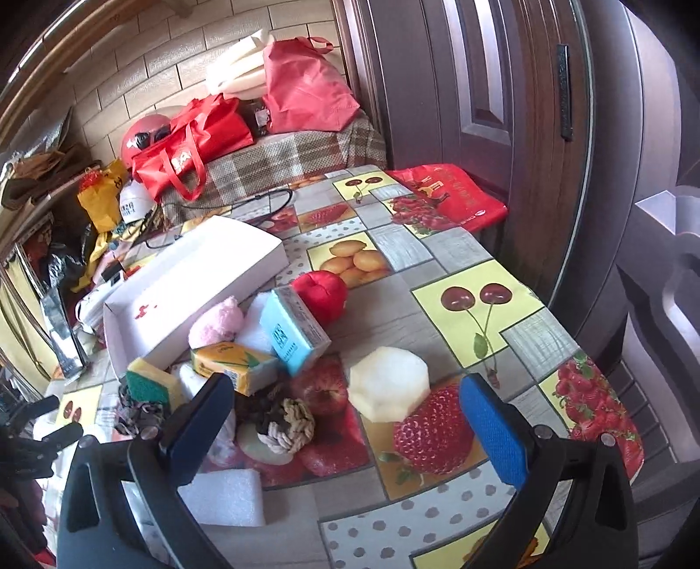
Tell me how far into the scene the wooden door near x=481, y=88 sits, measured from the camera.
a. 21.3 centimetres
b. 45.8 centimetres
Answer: b
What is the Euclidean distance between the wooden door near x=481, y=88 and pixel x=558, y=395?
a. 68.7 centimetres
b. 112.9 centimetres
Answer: a
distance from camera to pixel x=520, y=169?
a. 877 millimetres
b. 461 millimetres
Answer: b
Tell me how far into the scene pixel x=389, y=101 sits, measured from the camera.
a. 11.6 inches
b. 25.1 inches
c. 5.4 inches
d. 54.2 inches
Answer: b
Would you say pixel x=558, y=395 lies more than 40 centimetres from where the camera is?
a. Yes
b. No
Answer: b
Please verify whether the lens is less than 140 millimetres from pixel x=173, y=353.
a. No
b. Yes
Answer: a
